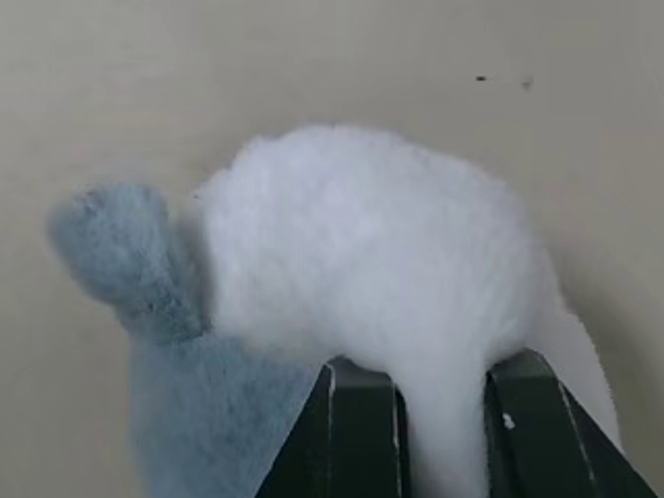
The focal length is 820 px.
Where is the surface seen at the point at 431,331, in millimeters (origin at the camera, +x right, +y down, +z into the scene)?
(10, 8, 81)

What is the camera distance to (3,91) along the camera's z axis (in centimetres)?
14.8

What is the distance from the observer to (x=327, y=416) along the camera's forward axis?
73 millimetres

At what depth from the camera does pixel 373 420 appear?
7.2 cm

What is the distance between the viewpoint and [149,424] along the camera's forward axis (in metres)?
0.10

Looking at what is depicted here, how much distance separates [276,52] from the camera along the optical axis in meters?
0.15

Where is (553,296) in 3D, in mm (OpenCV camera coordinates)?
(26, 6, 98)

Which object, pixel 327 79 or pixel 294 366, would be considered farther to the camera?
pixel 327 79

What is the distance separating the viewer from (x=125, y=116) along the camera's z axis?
14.6 centimetres

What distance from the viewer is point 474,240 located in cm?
8.8

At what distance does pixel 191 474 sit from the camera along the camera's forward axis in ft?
0.33

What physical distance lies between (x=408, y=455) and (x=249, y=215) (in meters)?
0.04

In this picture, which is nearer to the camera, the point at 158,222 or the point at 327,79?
the point at 158,222

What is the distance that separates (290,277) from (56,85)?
7.8 cm

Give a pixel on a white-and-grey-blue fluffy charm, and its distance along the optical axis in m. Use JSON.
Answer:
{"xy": [338, 269], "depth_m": 0.090}
